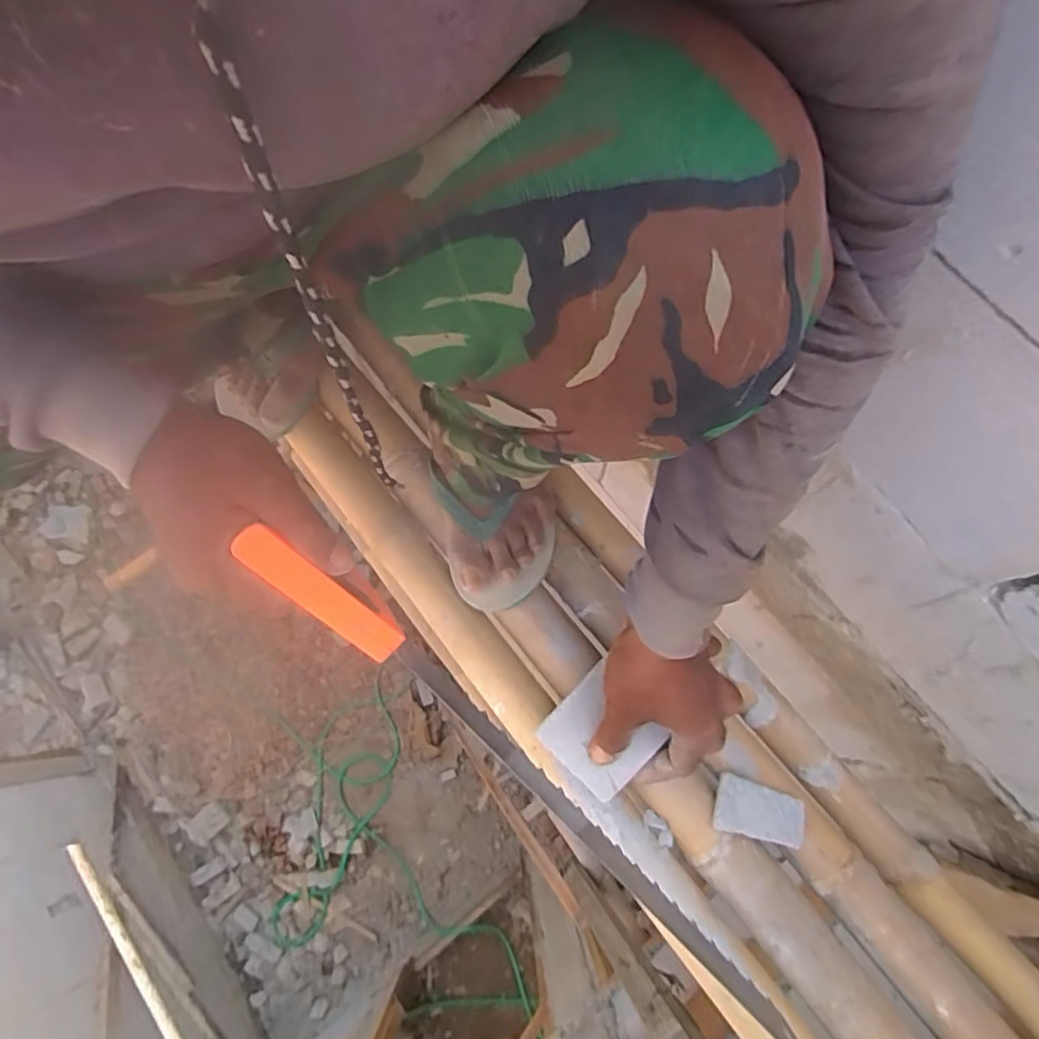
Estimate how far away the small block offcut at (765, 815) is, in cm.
55.2
